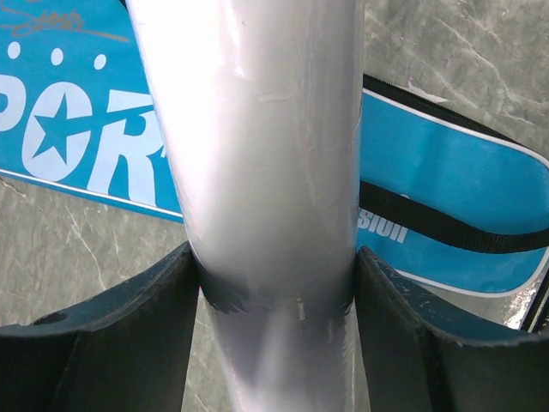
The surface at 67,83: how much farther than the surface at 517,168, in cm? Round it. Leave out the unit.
17
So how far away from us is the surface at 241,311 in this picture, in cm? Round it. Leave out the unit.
12
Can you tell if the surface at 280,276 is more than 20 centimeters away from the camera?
No.
